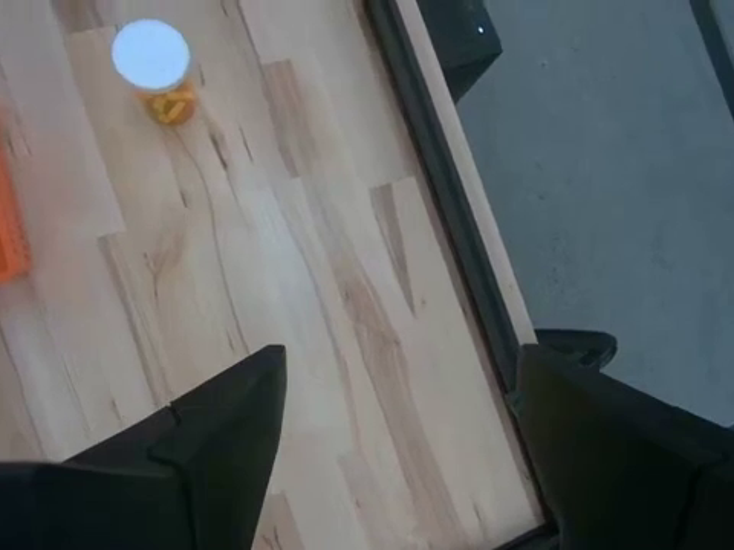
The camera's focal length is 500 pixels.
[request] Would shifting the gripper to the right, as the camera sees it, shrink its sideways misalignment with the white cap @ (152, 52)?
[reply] no
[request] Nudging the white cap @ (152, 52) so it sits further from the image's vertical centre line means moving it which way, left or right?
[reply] left
